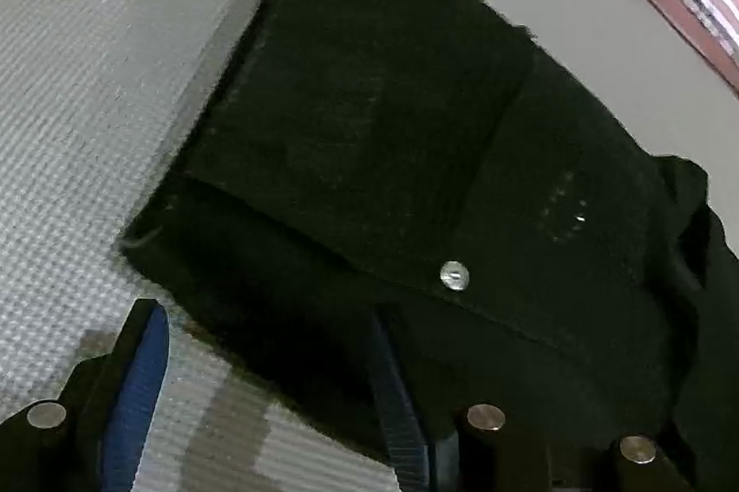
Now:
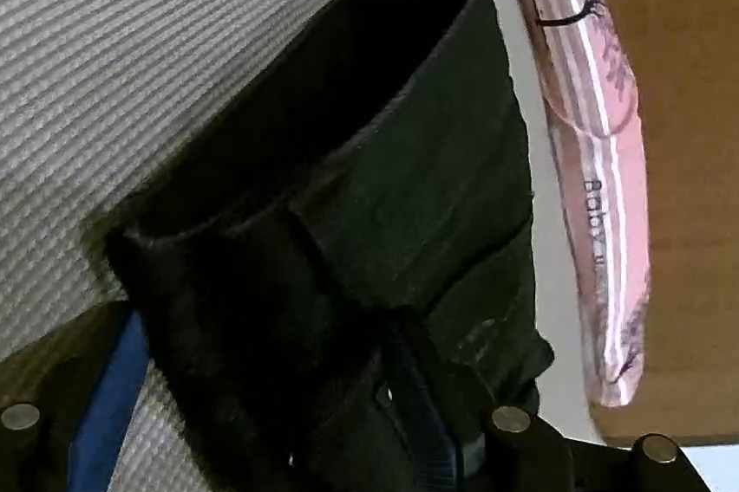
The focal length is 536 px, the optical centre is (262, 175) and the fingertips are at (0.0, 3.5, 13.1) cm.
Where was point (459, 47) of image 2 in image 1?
out of view
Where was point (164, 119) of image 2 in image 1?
[145, 159]
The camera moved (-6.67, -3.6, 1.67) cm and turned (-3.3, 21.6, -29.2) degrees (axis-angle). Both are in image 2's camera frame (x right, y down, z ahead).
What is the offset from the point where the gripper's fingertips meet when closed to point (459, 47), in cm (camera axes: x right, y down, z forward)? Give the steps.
In image 1: out of view, so can't triangulate
Depth by eye ≈ 14.2 cm
Right of the camera ≈ 5.6 cm
Down from the camera ≈ -3.6 cm
From the fingertips = (right, down, depth) - fingertips = (5.6, -3.6, 14.2) - (0.0, 3.5, 13.1) = (5.6, -7.1, 1.1) cm
If I closed now, would that point be between the fingertips? no
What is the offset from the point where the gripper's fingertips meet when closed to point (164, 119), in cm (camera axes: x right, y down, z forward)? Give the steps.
In image 1: (145, 159)
Lens distortion: small
Corrected for the turn = (145, 159) rotated by (3.3, -21.6, 29.2) degrees = (-52, 2)
Parallax in x = -52 - 164 = -216 px
Pixels from centre = -52 - 262 = -314 px
Depth = (focal length · move right - pixels from centre · move ahead) / parallax = (536 · (-6.67) - (-314) · 1.67) / (-216) = (-3575.12 - (-524.38)) / (-216) = -3050.74 / (-216) = 14.1 cm
Right of the camera = (x - centre x) · depth / focal length = (164 - 262) · 14.1 / 536 = -2.6 cm
Down from the camera = (y - centre y) · depth / focal length = (119 - 175) · 14.1 / 536 = -1.5 cm
From the fingertips = (right, down, depth) - fingertips = (-2.6, -1.5, 14.1) - (0.0, 3.5, 13.1) = (-2.6, -5.0, 1.0) cm
If I closed now, would that point be between the fingertips? no
